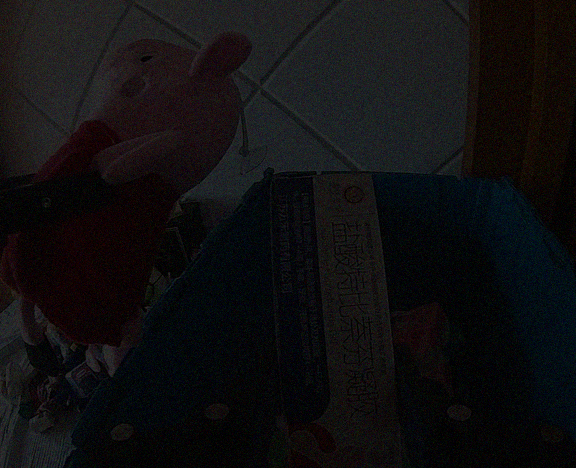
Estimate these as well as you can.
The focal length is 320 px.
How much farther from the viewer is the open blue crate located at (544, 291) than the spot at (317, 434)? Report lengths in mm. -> 176 millimetres
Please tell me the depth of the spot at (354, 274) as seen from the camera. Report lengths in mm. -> 111 millimetres
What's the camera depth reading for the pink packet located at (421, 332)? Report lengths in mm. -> 432 millimetres
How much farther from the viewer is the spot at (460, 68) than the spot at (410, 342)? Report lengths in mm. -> 128 millimetres
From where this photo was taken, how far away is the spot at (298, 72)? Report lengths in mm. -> 636 millimetres
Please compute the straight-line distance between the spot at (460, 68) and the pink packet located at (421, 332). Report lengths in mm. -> 556 millimetres
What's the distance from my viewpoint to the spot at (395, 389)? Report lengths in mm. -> 95 millimetres
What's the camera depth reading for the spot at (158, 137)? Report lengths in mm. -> 135 millimetres
